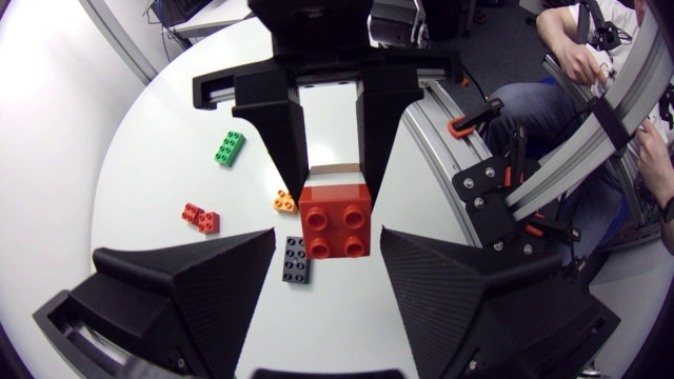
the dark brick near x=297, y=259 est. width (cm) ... 3.4
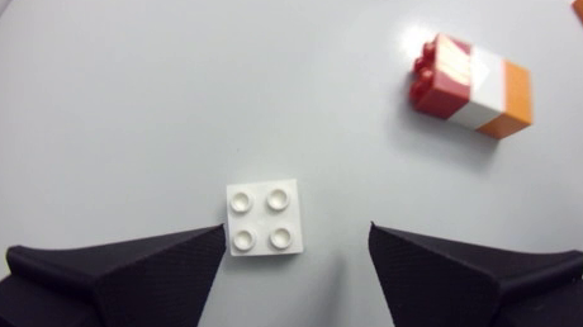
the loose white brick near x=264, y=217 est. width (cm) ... 3.1
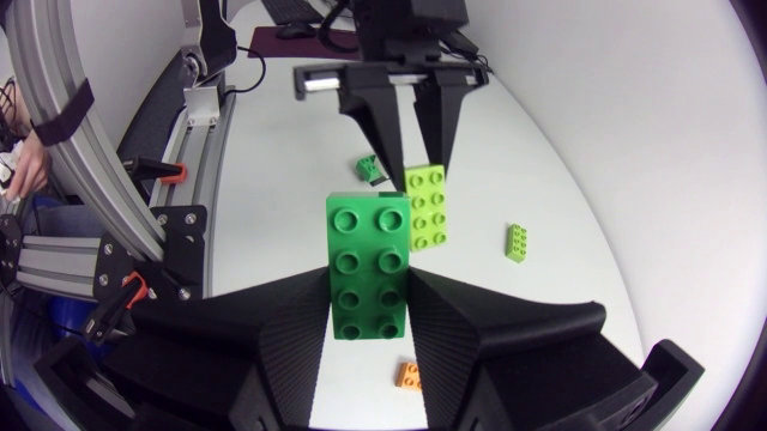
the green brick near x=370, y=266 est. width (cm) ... 3.0
